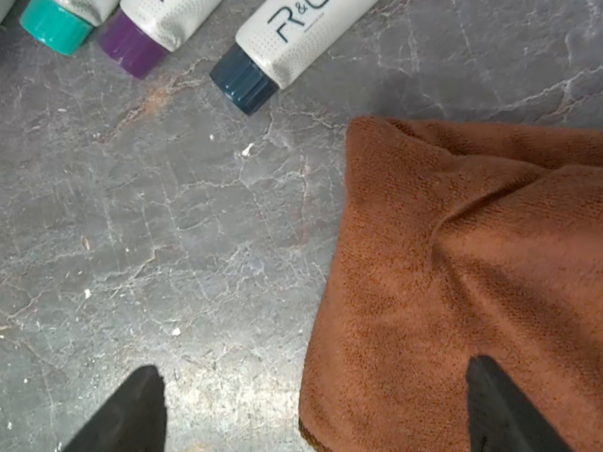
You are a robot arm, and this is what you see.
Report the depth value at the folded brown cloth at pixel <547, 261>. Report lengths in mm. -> about 174 mm
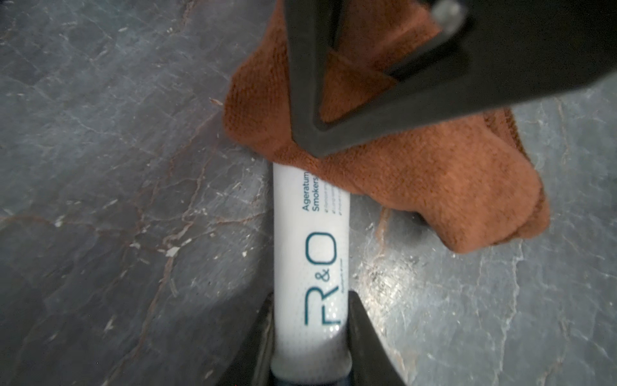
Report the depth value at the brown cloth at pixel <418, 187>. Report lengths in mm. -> about 81 mm
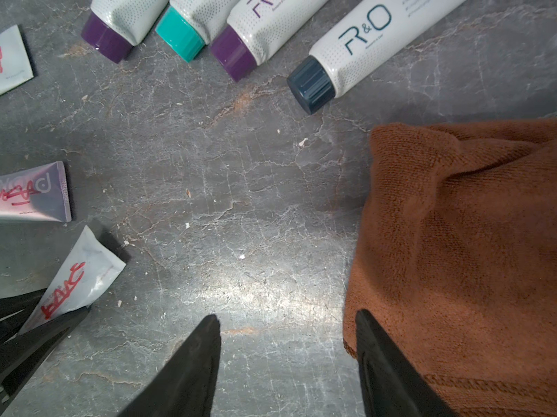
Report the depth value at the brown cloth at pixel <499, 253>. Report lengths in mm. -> about 122 mm
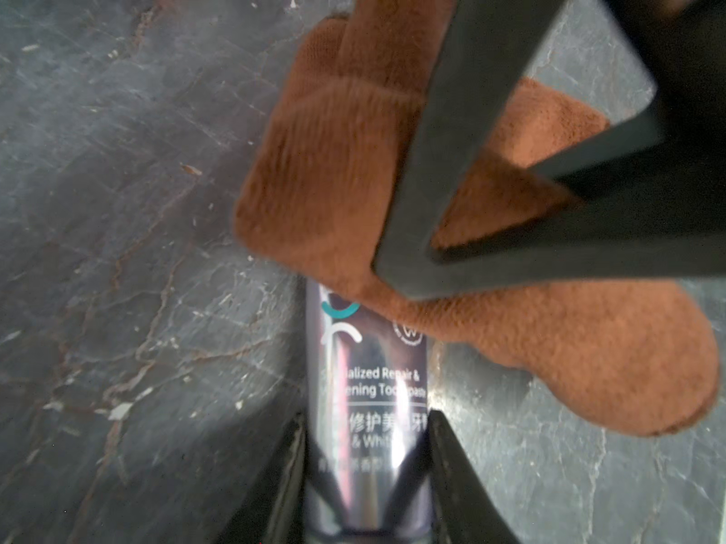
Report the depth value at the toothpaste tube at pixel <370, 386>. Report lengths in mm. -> about 83 mm
